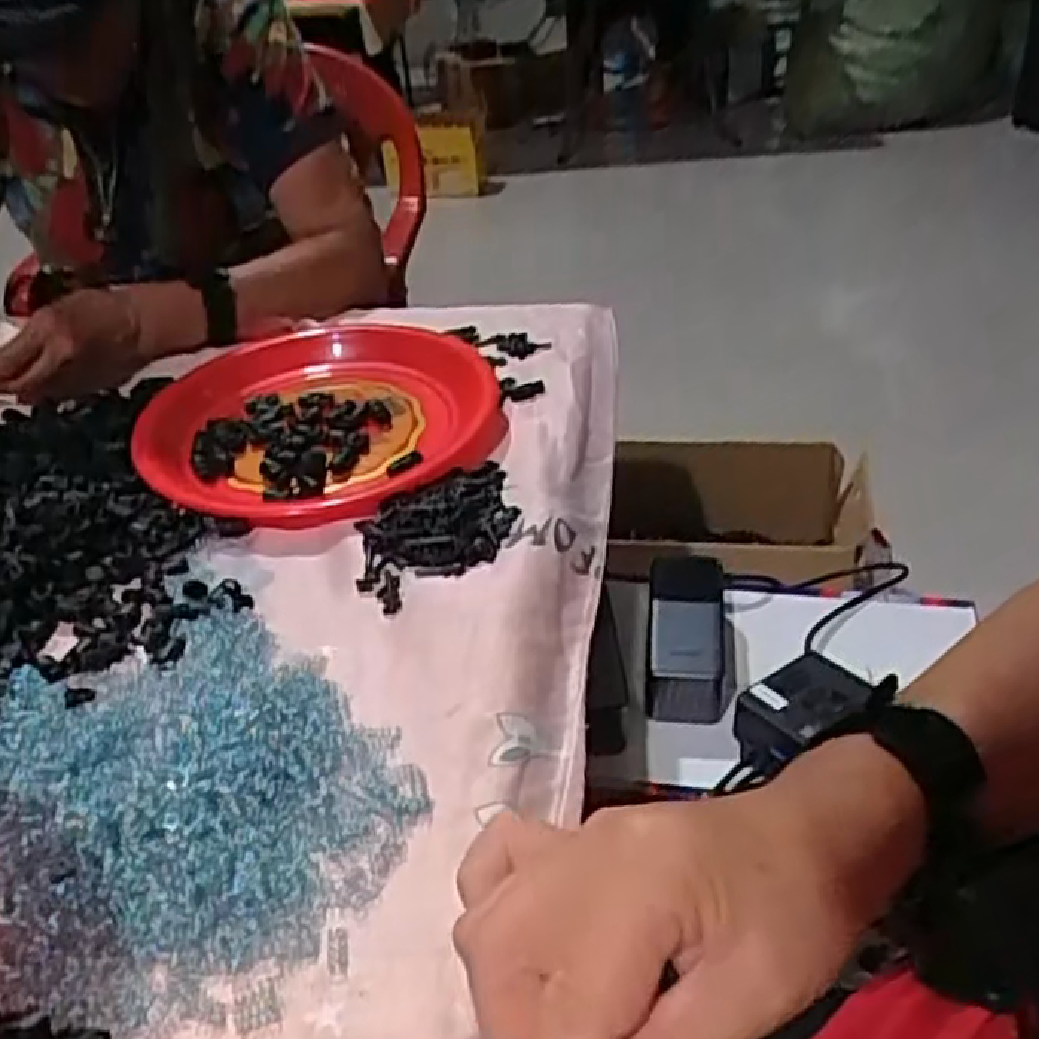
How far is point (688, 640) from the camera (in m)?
0.735
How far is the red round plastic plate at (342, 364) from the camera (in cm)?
77.3
